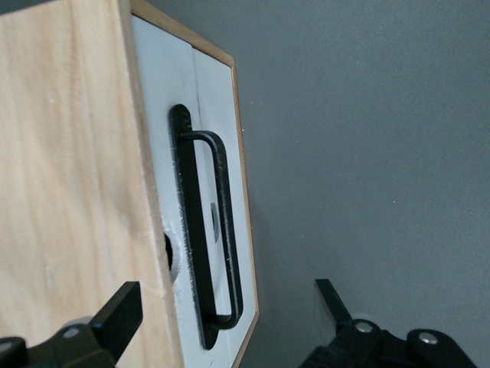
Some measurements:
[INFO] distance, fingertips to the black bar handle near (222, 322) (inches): 4
